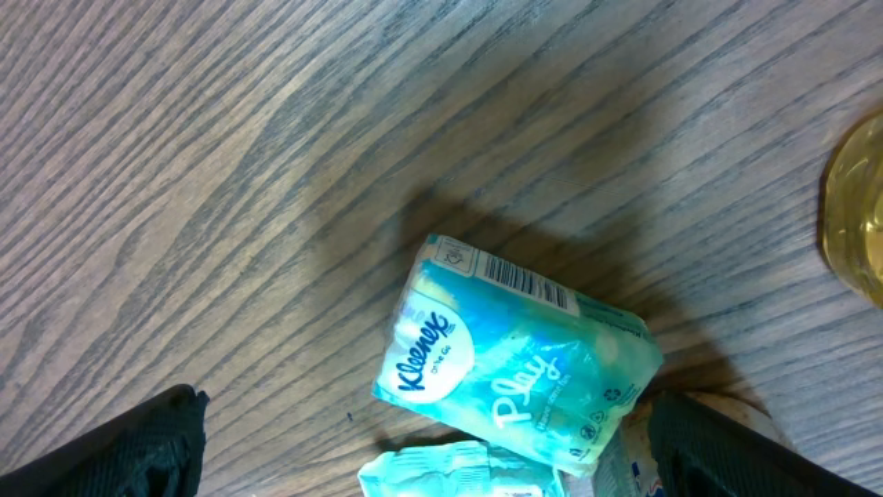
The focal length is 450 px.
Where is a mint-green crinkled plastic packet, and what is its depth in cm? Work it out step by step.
Position in the image: (519, 361)
Edges: (396, 310), (633, 405)
Apparent size = sqrt((633 - 396)**2 + (405 - 310)**2) = 255 px
Physical size ~ 6.8 cm
Distance from the camera = focal length * physical size / apparent size = 450 * 6.8 / 255 = 12.0 cm
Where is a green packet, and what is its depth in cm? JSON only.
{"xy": [471, 468], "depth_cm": 18.3}
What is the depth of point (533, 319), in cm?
11.6
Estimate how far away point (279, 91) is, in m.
0.137
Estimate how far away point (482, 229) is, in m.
0.144
